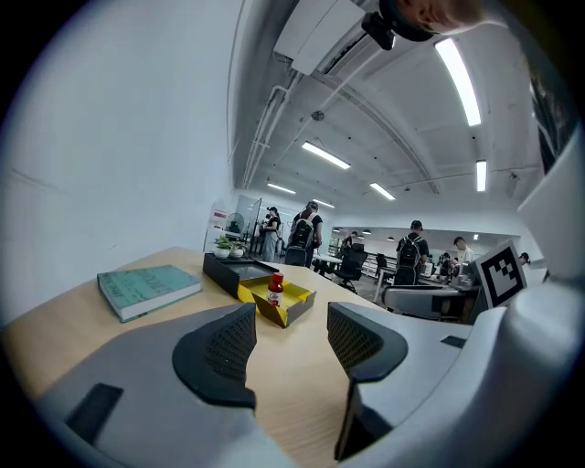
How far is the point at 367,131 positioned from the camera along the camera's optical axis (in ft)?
8.229

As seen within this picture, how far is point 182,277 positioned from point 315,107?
3.466 m

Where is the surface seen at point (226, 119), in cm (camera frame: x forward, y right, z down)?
(126.8, -79.3, -137.1)

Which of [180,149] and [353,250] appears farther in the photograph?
[353,250]

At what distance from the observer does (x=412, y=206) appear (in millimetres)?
4306

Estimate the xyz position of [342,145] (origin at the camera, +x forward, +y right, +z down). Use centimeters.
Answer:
(330.9, 136.6, -243.8)

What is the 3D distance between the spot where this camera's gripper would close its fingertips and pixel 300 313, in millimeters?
314

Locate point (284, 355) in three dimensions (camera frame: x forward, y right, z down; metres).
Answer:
(0.213, -0.015, 0.232)

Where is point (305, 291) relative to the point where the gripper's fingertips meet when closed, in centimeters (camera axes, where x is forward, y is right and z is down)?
(37.3, 4.0, 15.7)

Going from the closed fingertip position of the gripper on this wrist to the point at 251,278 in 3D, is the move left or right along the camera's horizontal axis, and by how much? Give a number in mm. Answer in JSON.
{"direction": "left", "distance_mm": 145}

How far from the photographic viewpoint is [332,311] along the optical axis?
9.0 cm

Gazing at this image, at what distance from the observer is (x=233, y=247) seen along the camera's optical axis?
580mm

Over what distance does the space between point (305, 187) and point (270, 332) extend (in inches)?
233.46

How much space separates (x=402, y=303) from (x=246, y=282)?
40.9 centimetres

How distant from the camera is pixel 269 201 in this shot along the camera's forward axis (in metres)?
5.578

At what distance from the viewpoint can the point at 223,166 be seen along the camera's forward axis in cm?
213.0

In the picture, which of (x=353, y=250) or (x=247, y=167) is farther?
(x=247, y=167)

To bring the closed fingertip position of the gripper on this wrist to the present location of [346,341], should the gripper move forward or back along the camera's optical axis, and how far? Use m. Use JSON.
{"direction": "back", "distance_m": 0.041}

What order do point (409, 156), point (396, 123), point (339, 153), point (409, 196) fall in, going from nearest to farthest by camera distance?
point (396, 123) → point (409, 156) → point (339, 153) → point (409, 196)

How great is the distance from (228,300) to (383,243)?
6.085 metres

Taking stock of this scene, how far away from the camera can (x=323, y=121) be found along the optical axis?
8.599 feet

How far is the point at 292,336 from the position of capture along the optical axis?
0.274m

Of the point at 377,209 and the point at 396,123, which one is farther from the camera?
the point at 377,209

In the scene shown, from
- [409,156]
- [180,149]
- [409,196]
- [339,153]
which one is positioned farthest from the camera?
[409,196]

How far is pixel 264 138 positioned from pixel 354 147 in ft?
7.863

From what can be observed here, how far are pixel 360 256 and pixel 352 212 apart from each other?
9.986 ft

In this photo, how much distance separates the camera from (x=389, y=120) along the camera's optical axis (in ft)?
6.015
